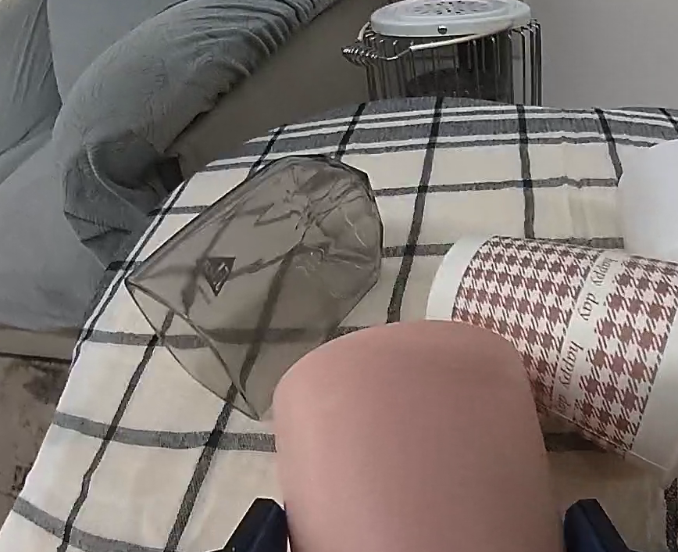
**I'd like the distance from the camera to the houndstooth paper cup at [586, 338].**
11.2 cm.

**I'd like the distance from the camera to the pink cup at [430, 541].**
8.0 cm.

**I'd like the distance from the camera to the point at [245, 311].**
16.5 cm.

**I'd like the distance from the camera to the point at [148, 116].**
33.1 cm.

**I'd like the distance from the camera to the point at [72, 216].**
38.5 cm.

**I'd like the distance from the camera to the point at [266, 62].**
45.1 cm.

